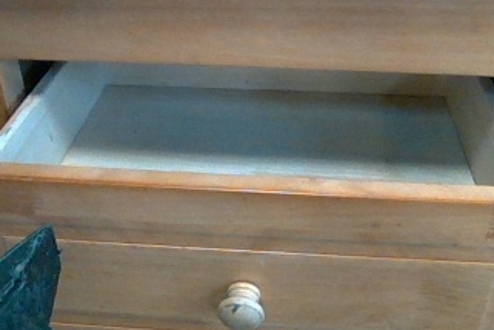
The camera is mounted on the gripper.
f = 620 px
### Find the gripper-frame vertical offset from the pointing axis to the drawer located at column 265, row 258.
16.8cm down.

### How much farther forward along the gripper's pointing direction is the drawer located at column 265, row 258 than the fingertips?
16.8cm.

